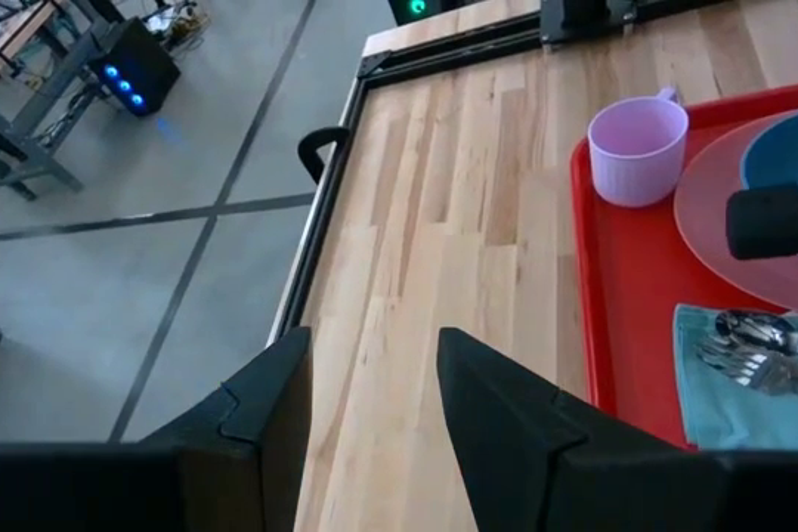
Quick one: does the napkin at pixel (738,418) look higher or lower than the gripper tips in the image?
lower
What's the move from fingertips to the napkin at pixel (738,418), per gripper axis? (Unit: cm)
30.9 centimetres to the right, 18.6 centimetres down and 22.1 centimetres forward
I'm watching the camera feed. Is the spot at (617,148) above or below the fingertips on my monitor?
above
